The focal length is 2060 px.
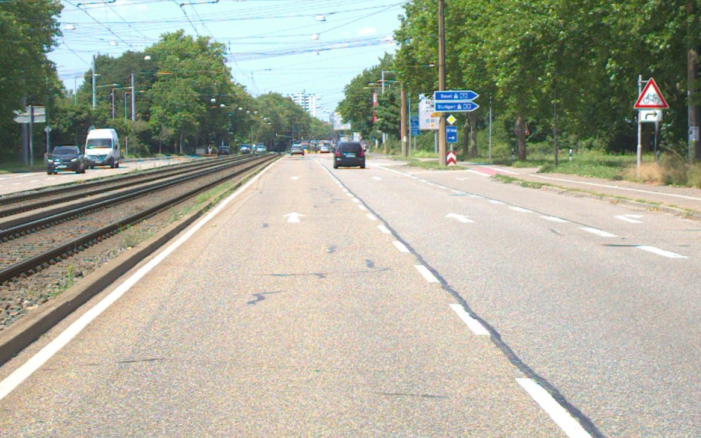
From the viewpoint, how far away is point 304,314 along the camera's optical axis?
752 inches

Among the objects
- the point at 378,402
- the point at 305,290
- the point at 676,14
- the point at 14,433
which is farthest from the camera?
the point at 676,14

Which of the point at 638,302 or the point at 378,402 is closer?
the point at 378,402

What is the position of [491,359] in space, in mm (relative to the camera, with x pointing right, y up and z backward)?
(1043, -1031, -15281)

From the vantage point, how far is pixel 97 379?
45.6 feet

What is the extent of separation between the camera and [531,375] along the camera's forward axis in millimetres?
14391

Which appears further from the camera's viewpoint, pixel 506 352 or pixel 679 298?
pixel 679 298

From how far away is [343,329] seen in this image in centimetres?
1776

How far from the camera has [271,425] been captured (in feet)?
38.5

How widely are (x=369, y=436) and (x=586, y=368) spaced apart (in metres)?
3.94

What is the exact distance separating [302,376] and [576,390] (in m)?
1.95

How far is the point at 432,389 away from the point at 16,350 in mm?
3142

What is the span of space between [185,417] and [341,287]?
10705 millimetres

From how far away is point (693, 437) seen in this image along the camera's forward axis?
37.4 ft

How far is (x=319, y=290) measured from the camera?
2221 cm

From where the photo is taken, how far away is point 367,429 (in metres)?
11.6

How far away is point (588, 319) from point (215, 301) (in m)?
4.02

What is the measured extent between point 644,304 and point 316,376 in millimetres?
7120

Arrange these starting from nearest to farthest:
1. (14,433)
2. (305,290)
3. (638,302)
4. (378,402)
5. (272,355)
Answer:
(14,433), (378,402), (272,355), (638,302), (305,290)

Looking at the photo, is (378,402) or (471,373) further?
(471,373)

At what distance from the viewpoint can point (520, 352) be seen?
51.9ft

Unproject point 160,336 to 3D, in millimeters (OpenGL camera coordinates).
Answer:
(-1580, -964, -17151)

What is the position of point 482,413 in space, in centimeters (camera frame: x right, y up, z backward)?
(78, -115, -1227)
